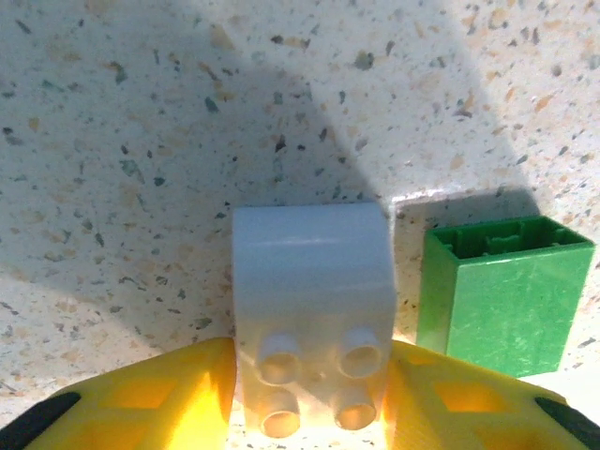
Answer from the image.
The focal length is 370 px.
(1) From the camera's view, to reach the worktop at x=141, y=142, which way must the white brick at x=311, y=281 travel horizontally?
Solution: Left
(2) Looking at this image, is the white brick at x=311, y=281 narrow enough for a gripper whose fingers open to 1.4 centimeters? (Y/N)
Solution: N
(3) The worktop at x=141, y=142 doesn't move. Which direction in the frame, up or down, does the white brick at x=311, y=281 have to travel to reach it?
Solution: Up
